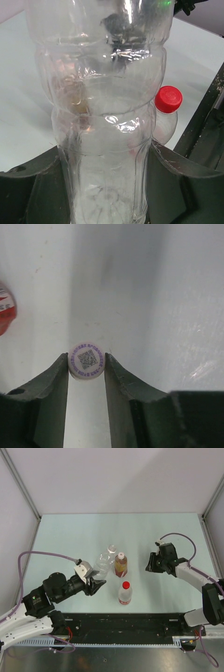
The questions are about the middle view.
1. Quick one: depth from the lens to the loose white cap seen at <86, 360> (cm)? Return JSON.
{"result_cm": 13.2}
